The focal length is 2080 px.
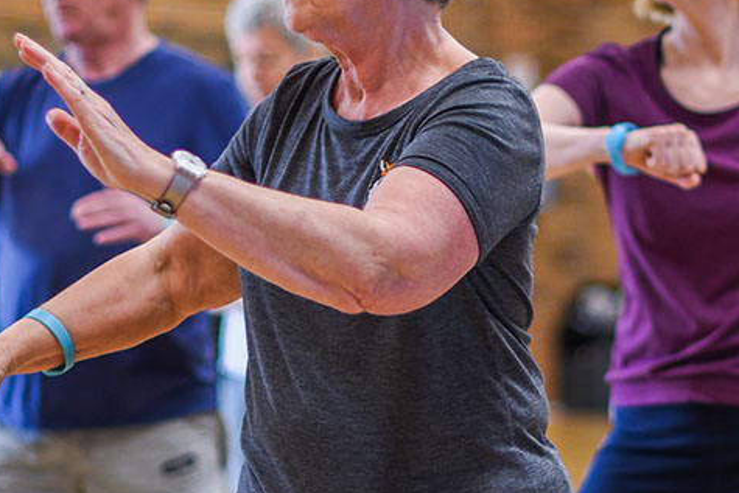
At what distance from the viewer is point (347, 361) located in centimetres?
213

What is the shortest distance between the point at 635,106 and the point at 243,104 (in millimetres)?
1038

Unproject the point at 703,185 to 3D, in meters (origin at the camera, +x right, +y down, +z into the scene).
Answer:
(0.51, -0.09, 3.17)

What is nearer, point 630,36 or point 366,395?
point 366,395

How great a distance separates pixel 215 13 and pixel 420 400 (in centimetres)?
936

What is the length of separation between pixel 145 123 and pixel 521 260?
6.22 ft

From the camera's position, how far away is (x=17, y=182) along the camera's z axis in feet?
13.0

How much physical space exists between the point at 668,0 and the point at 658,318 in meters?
0.52

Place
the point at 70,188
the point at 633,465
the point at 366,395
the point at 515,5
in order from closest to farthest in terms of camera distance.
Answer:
the point at 366,395, the point at 633,465, the point at 70,188, the point at 515,5

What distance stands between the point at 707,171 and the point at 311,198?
3.97ft

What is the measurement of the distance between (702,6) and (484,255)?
1327 mm

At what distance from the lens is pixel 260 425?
223 cm

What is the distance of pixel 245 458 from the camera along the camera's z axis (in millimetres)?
2302

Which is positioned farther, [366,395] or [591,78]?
[591,78]

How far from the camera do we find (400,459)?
83.7 inches

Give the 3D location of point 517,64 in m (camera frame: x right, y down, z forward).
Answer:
(0.89, -1.10, 12.52)

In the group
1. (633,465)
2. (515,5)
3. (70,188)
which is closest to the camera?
(633,465)

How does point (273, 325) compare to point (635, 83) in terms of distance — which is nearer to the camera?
point (273, 325)

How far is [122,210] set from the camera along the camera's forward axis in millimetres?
3550

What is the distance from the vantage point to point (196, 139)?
398 centimetres

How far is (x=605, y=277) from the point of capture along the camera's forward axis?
13.2 metres

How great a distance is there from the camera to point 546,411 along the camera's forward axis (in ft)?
7.58

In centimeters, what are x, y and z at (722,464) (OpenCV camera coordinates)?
(53, 32, 311)
